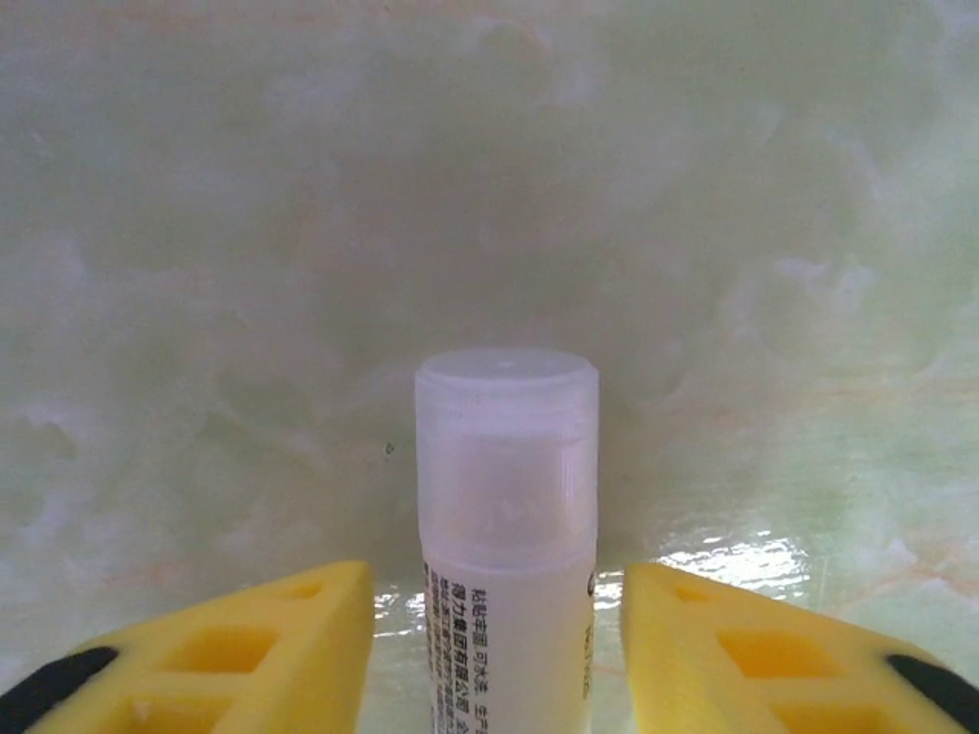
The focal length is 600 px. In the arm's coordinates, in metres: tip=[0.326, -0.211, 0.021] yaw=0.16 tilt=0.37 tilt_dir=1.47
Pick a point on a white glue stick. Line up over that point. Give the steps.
White glue stick: pixel (508, 416)
Going straight down, the gripper lands at: (496, 554)
Gap right in the image: about 0.000 m
Gap up in the image: about 0.026 m
Image right, in the arm's axes = (cos(yaw), sin(yaw)) = (cos(0.16), sin(0.16)) = (0.987, 0.159)
Image up, in the arm's axes = (-sin(yaw), cos(yaw)) = (-0.159, 0.987)
Move = gap right * image right + gap up * image up = 0.000 * (0.987, 0.159) + 0.026 * (-0.159, 0.987) = (-0.004, 0.026) m
Goal = tip + move = (0.326, -0.211) + (-0.004, 0.026) = (0.322, -0.185) m
Distance to move = sqrt((-0.004)^2 + 0.026^2) = 0.026 m
Lined up before the move (within 0.02 m)? 0.026 >= 0.02, so no
